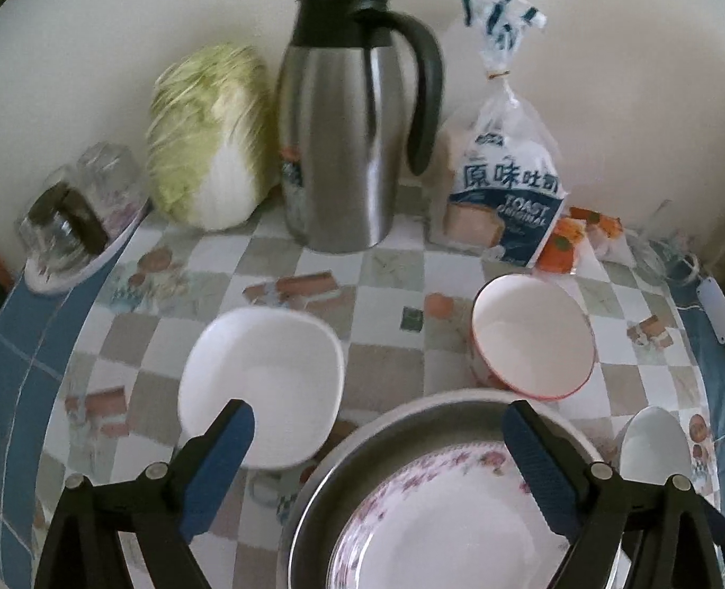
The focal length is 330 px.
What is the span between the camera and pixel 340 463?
0.164 meters

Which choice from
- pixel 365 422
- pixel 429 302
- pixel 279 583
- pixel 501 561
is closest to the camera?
pixel 279 583

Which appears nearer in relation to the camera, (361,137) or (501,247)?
(361,137)

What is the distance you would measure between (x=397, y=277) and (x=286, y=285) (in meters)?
0.113

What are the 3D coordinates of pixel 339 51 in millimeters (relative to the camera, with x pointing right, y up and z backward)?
(-20, 191, -203)

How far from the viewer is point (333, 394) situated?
0.195 metres

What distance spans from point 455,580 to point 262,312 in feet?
0.768

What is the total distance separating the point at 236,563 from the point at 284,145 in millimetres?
351

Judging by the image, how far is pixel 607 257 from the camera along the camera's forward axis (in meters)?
0.361

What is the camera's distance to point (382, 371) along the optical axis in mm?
269

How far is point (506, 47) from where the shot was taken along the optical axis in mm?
232

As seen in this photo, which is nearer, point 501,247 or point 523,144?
point 523,144

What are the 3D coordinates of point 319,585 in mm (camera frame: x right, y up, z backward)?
(-26, -159, -124)

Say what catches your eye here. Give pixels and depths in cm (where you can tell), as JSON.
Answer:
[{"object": "napa cabbage", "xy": [208, 135], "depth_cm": 24.5}, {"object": "red-rimmed bowl", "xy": [534, 345], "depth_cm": 26.7}, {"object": "flowered plate", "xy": [462, 548], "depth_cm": 16.0}, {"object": "tray", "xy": [58, 282]}, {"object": "square white bowl", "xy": [264, 379], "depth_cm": 25.6}, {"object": "checked tablecloth", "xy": [377, 267], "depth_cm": 34.0}]

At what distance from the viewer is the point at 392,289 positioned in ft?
1.054

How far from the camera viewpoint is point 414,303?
1.023 ft

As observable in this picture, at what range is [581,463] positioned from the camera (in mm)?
63

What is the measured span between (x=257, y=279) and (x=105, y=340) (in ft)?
0.623
